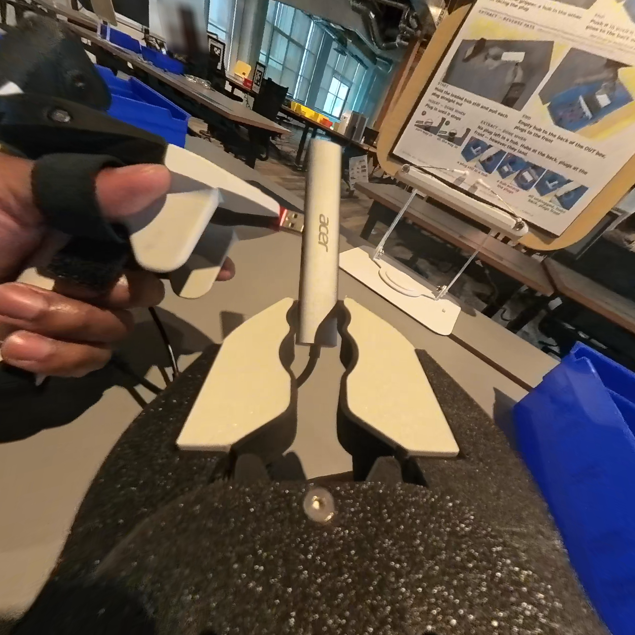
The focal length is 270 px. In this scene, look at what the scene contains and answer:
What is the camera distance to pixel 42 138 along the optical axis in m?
0.107

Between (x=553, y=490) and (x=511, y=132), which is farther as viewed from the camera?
(x=511, y=132)

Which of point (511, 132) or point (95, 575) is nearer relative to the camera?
point (95, 575)

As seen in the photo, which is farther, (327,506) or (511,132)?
(511,132)

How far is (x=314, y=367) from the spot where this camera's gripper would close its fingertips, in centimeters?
11.5

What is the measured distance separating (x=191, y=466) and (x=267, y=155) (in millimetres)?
3261

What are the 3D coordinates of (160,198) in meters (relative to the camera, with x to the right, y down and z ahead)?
(-0.072, -0.054, 0.122)

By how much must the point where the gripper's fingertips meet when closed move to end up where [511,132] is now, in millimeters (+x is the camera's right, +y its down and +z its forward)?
(276, -253, 236)

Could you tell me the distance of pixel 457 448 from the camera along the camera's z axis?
0.062 m

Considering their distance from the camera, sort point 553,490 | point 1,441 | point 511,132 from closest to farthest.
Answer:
point 1,441 < point 553,490 < point 511,132

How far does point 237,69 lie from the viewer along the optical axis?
15.594 ft

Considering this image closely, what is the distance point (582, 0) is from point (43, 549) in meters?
0.712

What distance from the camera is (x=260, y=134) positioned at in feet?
8.151

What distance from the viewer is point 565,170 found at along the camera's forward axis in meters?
0.362

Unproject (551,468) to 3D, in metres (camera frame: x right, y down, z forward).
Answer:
(0.191, 0.123, 0.217)

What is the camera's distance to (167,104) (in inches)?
17.78

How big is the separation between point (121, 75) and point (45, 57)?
5579mm

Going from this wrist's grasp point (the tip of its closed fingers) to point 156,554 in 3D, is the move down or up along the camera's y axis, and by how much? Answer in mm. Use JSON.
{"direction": "down", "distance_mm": 48}

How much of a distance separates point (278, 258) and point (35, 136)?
0.295 meters

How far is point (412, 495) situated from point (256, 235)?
0.403 metres

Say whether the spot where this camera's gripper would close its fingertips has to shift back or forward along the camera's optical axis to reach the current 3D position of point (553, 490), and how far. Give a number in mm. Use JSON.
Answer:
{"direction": "forward", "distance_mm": 60}

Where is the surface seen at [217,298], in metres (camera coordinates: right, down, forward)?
(-0.106, -0.020, 0.281)

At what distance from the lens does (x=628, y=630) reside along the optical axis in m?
0.122

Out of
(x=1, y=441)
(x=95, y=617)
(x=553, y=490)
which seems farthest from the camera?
(x=553, y=490)

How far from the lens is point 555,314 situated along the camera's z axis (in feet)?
5.973

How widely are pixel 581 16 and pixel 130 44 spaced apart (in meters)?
3.845

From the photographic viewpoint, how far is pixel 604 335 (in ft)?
4.270
